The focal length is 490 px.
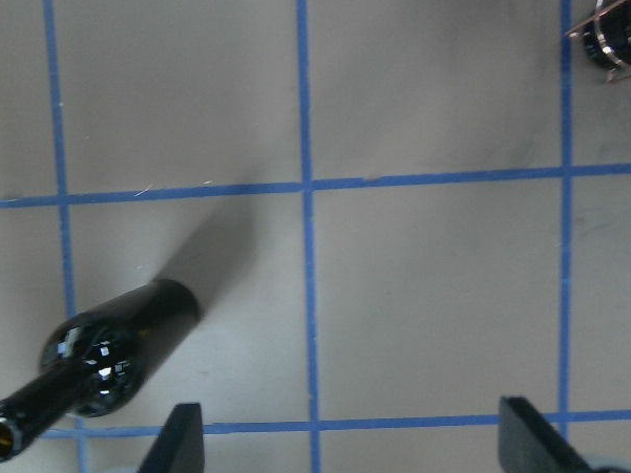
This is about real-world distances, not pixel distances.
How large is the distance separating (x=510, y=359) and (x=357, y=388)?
0.15 metres

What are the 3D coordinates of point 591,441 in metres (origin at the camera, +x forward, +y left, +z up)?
(0.479, -0.272, -0.202)

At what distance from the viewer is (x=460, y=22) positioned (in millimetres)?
443

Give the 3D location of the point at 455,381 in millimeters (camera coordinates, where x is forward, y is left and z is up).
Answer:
(478, -137, -142)

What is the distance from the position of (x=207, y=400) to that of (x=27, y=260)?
0.23 m

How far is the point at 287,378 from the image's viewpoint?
484 mm

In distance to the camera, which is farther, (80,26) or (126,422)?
(126,422)

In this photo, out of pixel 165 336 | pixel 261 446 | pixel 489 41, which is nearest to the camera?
pixel 165 336

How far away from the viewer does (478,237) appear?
0.46 m

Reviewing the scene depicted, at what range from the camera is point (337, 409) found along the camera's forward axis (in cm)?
48.6

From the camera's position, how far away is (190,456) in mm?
131

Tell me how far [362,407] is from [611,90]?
38.1 centimetres

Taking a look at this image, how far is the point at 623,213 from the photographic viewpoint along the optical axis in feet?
1.49

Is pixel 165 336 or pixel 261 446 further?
pixel 261 446

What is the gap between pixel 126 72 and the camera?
460 millimetres

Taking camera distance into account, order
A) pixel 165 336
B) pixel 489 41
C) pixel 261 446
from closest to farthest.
1. pixel 165 336
2. pixel 489 41
3. pixel 261 446

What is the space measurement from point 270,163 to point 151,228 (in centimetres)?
13.3

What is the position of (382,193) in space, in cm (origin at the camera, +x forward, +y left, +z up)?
(46.2, -6.4, 4.1)

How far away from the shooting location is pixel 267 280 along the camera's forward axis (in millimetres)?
475

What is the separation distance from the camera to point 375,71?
0.45 metres

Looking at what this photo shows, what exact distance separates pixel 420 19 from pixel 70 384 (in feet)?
1.34

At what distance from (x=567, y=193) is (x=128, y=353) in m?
0.40
